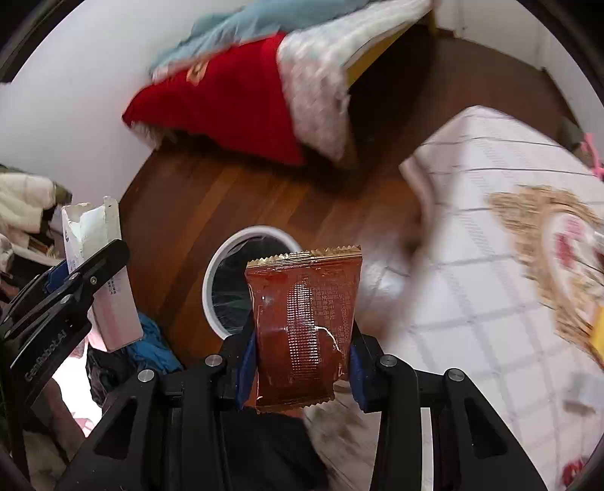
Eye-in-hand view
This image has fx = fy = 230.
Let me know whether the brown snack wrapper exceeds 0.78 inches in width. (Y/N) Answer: Y
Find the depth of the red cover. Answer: 24.6 inches
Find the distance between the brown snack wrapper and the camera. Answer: 3.8 inches
